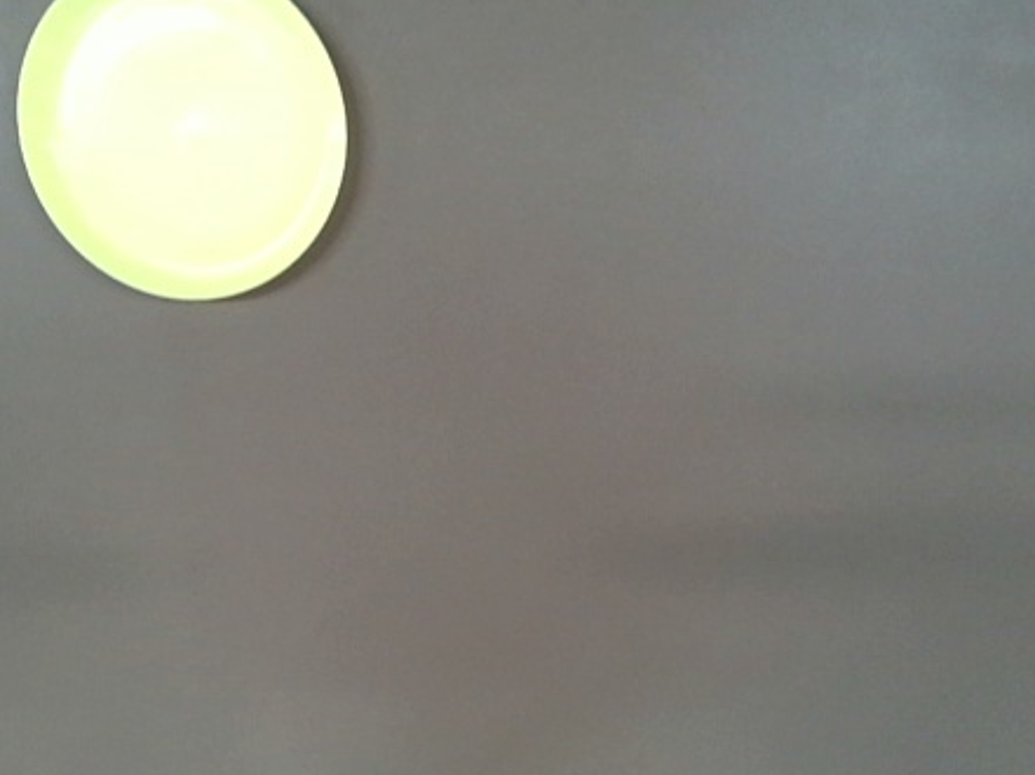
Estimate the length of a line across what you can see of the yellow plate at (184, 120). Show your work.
Real size ≈ 18.4 cm
Edges: (19, 124), (346, 124)
Apparent size = 346 − 19 = 327 px
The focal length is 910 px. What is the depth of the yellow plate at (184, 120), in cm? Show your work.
Depth = focal length × real size ÷ apparent size = 910 × 18.4 ÷ 327 = 51.2 cm
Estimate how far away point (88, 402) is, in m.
0.577
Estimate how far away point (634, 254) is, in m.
0.545
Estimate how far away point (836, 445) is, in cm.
58.2
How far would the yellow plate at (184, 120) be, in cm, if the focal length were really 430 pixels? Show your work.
Depth = focal length × real size ÷ apparent size = 430 × 18.4 ÷ 327 = 24.2 cm
